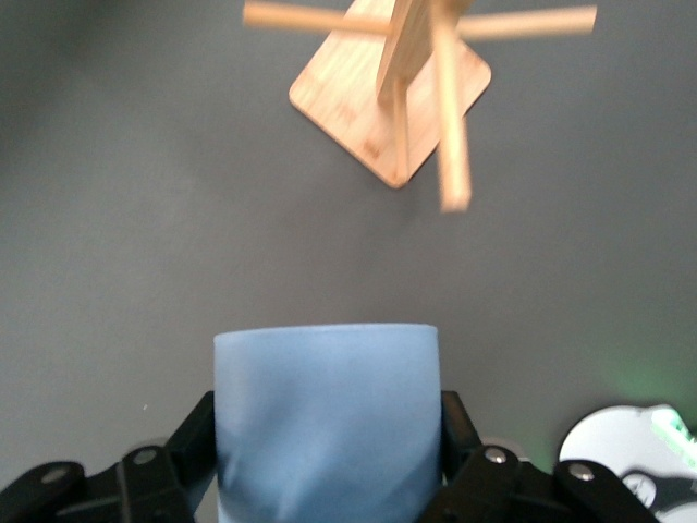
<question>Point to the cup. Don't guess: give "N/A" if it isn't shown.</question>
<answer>column 327, row 421</answer>
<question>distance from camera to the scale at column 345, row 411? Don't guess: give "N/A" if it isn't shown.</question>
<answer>N/A</answer>
